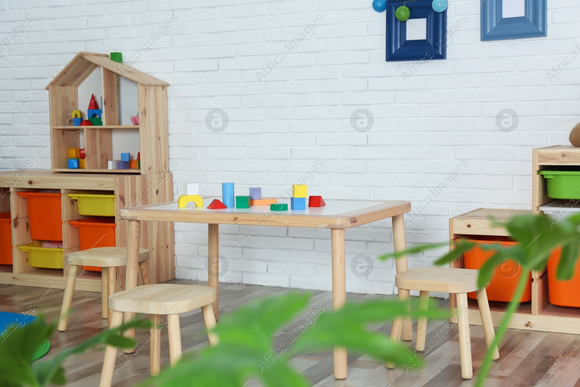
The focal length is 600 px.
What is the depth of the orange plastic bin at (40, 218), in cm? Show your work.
Endpoints: (38, 191), (38, 240)
Physical size ~ 30.4 cm
Size in pixels = 240 - 191 = 49 px
Distance from the camera = focal length * physical size / size in pixels = 600 * 30.4 / 49 = 372.2 cm
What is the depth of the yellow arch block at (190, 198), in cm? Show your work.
Endpoints: (177, 201), (202, 200)
Physical size ~ 10.7 cm
Size in pixels = sqrt((202 - 177)**2 + (201 - 200)**2) = 25 px
Distance from the camera = focal length * physical size / size in pixels = 600 * 10.7 / 25 = 256.8 cm
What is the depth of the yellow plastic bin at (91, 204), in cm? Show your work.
Endpoints: (67, 195), (115, 196)
Physical size ~ 28.2 cm
Size in pixels = sqrt((115 - 67)**2 + (196 - 195)**2) = 48 px
Distance from the camera = focal length * physical size / size in pixels = 600 * 28.2 / 48 = 352.5 cm
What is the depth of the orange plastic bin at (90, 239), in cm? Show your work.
Endpoints: (95, 216), (95, 271)
Physical size ~ 32.5 cm
Size in pixels = 271 - 216 = 55 px
Distance from the camera = focal length * physical size / size in pixels = 600 * 32.5 / 55 = 354.5 cm
